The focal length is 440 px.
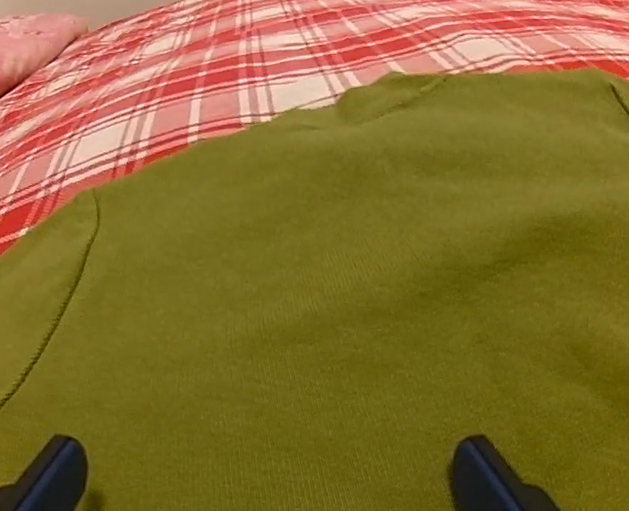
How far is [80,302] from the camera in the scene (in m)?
0.162

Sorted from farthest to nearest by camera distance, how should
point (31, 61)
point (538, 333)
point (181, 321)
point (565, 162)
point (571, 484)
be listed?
1. point (31, 61)
2. point (565, 162)
3. point (181, 321)
4. point (538, 333)
5. point (571, 484)

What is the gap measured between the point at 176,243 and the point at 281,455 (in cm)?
10.7

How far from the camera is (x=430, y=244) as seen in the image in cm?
15.4

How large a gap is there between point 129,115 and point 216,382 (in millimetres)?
286

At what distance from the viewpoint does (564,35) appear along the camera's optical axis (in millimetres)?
328

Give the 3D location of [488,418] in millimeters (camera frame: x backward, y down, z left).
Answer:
(-104, 41, -47)

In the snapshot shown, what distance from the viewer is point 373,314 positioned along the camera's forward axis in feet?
0.442

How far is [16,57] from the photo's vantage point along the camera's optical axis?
685mm

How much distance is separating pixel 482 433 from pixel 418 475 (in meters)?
0.019

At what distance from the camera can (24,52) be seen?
2.315ft

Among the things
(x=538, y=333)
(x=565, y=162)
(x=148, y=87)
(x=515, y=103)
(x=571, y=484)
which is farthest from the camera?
(x=148, y=87)

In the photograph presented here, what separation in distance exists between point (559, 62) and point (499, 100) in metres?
0.112

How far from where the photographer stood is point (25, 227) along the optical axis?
0.798ft

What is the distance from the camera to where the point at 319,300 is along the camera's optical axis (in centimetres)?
14.3

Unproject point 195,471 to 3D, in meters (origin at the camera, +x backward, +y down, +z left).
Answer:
(-0.102, 0.056, 0.030)

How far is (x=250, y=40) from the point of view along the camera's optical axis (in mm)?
426

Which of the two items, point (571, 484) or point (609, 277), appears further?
point (609, 277)

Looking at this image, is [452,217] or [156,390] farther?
[452,217]

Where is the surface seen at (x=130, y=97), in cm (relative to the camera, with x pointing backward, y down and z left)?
(-37.1, -15.4, 16.7)

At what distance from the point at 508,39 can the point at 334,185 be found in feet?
0.856

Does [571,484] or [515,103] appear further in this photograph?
[515,103]

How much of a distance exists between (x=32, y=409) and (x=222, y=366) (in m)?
0.070
